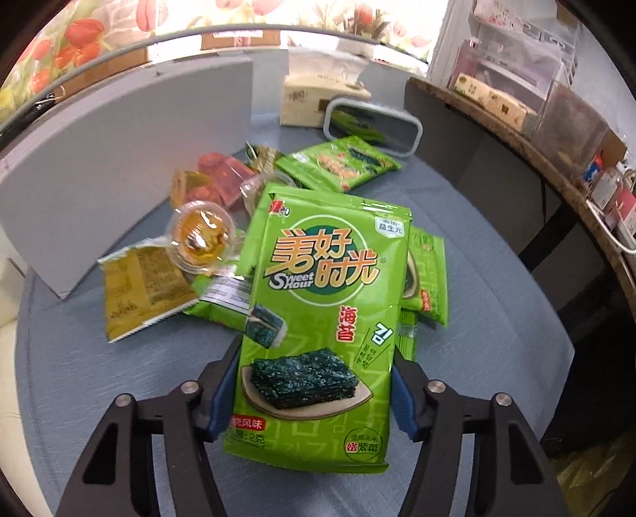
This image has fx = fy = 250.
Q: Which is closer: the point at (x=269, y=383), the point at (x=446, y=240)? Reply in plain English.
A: The point at (x=269, y=383), by the look of it.
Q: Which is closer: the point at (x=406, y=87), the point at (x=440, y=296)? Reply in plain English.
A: The point at (x=440, y=296), by the look of it.
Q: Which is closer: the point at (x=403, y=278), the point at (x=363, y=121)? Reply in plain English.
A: The point at (x=403, y=278), by the look of it.
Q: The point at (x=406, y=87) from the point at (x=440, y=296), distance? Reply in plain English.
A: 27.4 inches or so.
